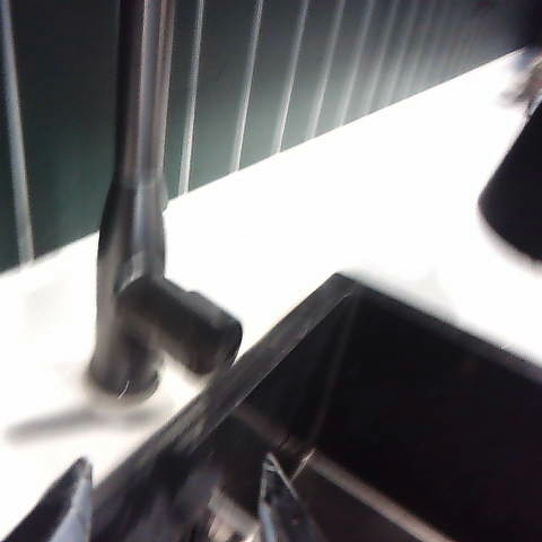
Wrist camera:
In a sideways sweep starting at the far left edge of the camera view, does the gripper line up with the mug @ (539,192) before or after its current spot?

after

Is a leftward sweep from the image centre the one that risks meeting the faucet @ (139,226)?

yes

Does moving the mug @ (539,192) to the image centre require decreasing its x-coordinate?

yes

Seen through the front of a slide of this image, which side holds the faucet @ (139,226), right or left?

left

